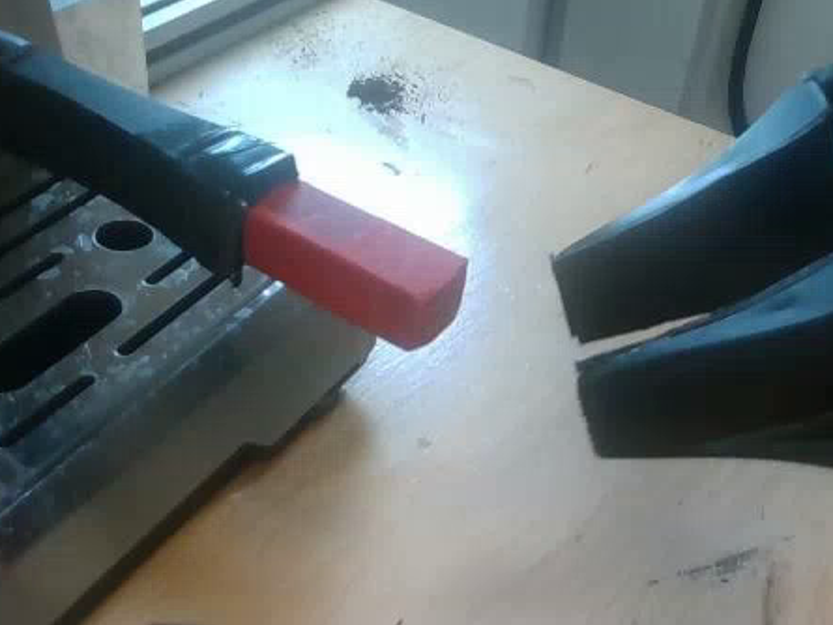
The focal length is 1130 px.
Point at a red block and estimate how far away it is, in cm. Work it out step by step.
Pixel: (360, 266)
Edges: (246, 215), (455, 312)
Size in pixels = √((455 - 246)² + (312 - 215)²) = 230 px
True size ≈ 5.1 cm
Depth = focal length × true size / size in pixels = 1130 × 5.1 / 230 = 25.1 cm
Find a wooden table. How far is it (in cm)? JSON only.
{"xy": [521, 584], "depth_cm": 38.7}
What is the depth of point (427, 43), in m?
0.669
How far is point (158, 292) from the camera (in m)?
0.375
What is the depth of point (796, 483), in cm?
44.8
